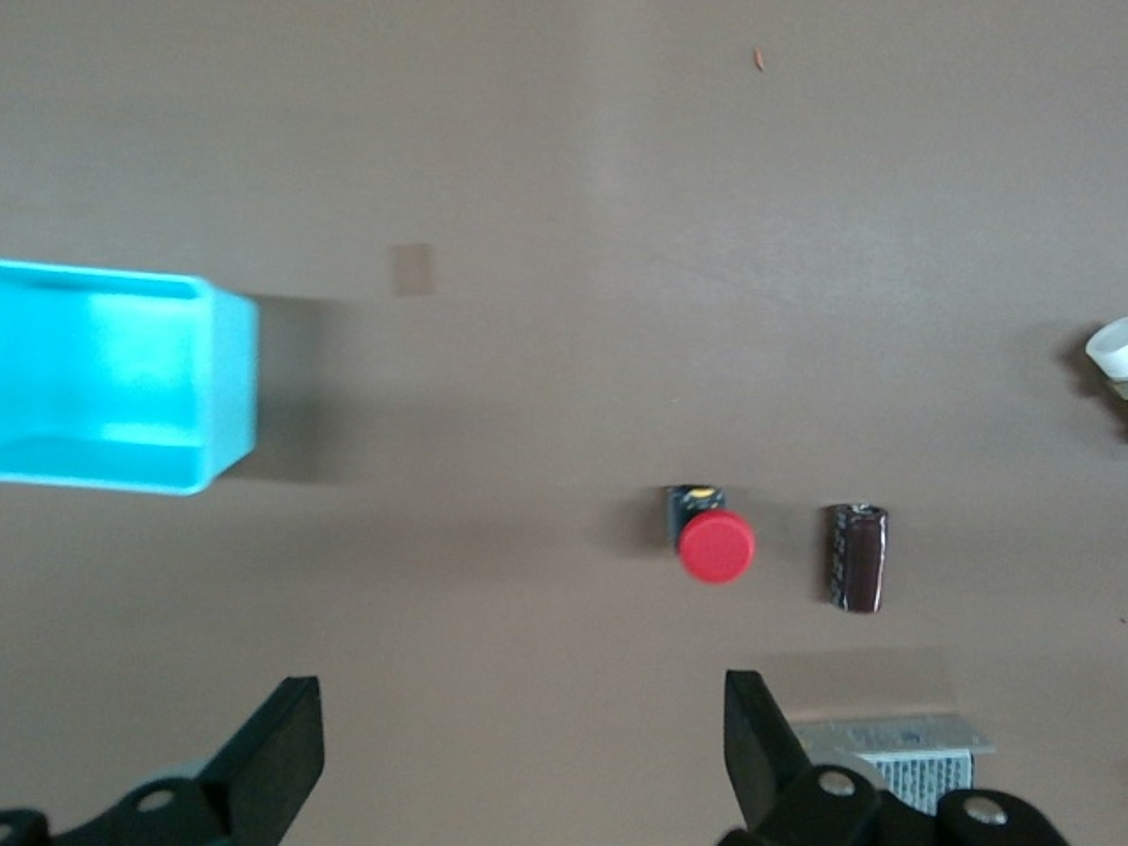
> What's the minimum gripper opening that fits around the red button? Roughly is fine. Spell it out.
Four centimetres.
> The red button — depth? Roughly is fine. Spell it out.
Thirty-five centimetres.
